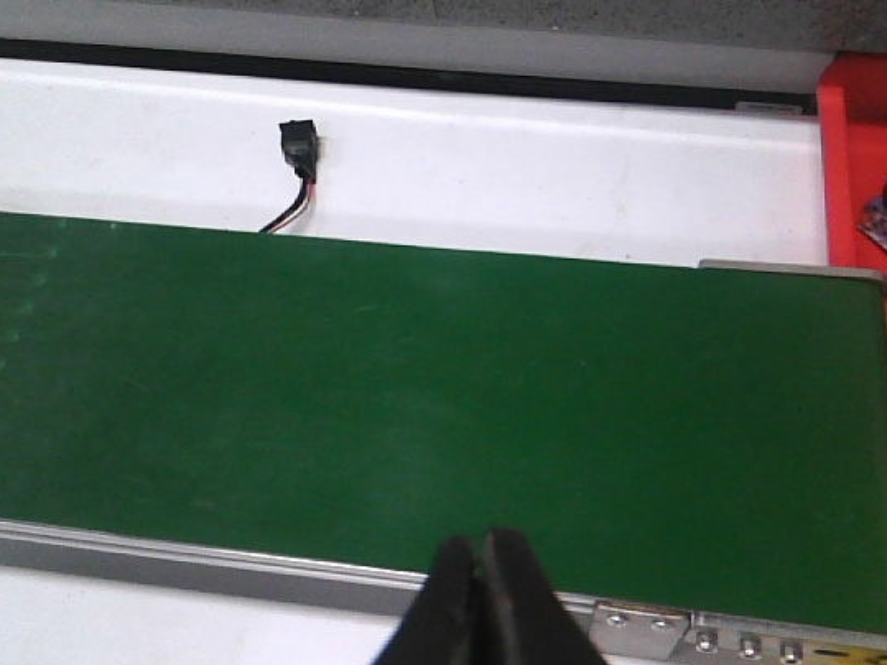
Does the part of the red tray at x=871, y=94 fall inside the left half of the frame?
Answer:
no
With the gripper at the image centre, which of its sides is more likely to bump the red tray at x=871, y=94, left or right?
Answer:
right
